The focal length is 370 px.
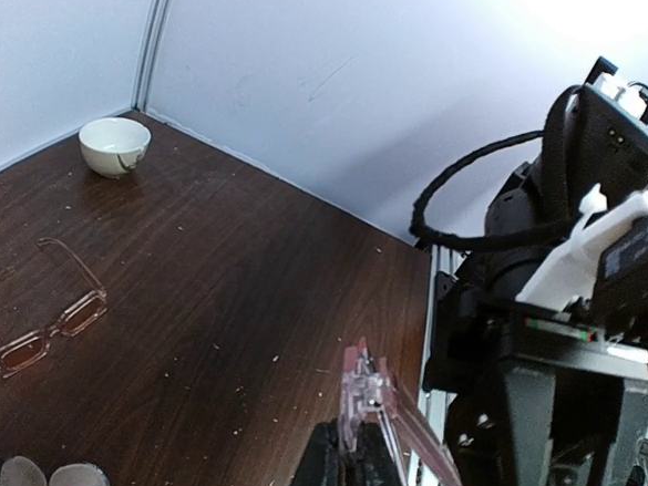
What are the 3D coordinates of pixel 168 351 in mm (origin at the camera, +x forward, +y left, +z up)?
(362, 165, -114)

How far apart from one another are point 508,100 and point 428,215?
0.933 ft

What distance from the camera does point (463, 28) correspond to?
1.776 feet

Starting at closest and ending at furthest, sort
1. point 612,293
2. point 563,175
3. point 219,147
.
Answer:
1. point 612,293
2. point 563,175
3. point 219,147

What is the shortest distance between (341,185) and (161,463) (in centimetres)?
60.4

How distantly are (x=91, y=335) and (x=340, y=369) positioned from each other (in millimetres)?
287

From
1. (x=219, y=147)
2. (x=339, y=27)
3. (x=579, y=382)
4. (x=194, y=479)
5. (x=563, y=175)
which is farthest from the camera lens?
(x=219, y=147)

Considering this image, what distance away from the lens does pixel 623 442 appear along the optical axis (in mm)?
87

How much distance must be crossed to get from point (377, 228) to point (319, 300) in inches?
9.86

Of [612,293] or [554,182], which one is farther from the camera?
[554,182]

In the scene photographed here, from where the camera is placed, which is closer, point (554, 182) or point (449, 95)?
point (554, 182)

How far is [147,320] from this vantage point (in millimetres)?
378

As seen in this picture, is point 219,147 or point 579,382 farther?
point 219,147

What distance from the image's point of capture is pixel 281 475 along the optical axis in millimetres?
305

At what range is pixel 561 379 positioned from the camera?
0.11 m

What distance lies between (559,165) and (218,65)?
0.71 metres

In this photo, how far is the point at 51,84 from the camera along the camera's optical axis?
49.0 cm

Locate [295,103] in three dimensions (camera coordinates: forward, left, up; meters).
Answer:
(0.696, 0.058, 0.273)

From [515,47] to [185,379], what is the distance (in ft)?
2.29

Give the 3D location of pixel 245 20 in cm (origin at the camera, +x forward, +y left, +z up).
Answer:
(63.2, 15.8, 43.4)

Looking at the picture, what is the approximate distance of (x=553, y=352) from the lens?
10.8 cm

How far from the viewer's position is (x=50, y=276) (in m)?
0.36

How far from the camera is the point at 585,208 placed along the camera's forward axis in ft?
0.35
